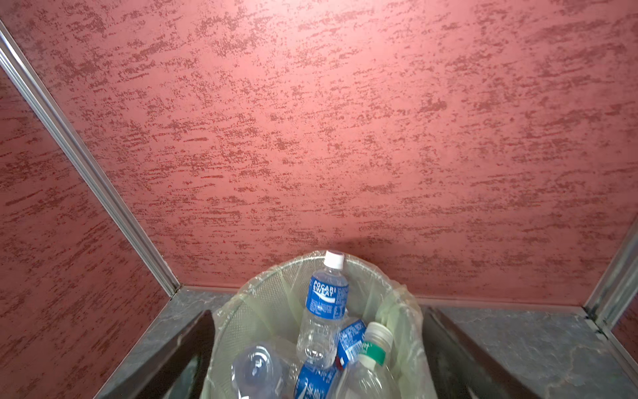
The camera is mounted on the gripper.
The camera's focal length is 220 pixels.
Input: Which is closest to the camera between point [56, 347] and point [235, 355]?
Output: point [235, 355]
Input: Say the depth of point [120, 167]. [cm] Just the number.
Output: 59.3
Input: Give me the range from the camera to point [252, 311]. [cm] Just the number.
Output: 36.0
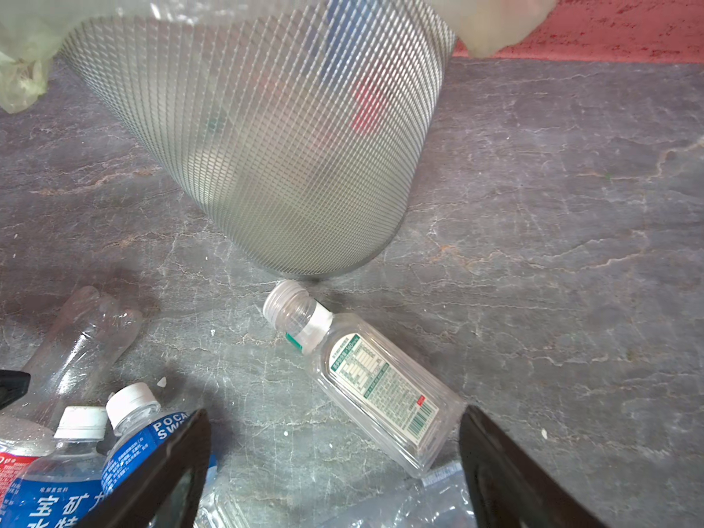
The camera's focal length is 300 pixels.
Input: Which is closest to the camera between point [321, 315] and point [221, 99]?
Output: point [221, 99]
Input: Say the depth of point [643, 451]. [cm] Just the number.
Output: 23.7
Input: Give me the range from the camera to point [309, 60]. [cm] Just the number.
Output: 10.9
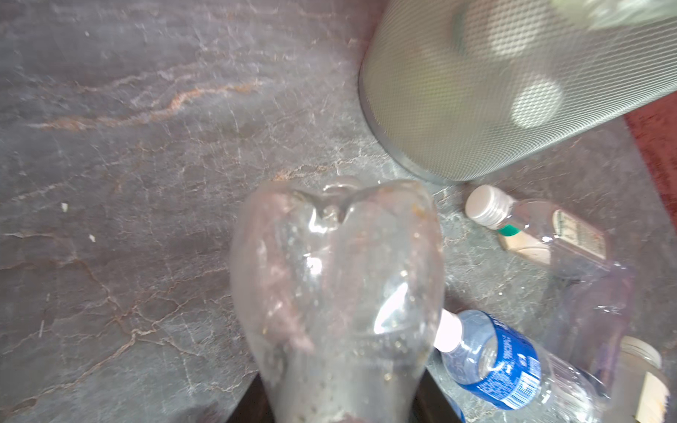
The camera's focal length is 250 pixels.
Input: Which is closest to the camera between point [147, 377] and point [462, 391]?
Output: point [147, 377]
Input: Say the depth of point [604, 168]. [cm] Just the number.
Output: 43.5
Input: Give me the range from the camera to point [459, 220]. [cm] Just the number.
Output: 29.9
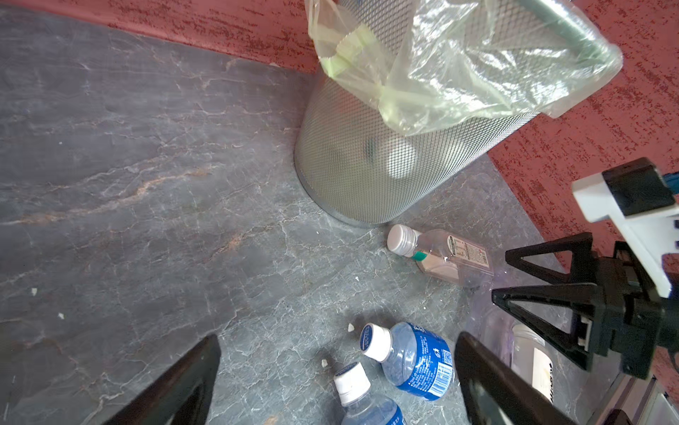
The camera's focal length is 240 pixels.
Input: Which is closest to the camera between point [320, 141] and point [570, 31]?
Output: point [570, 31]
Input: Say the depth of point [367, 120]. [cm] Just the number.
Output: 24.8
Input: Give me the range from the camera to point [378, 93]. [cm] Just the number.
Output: 18.5
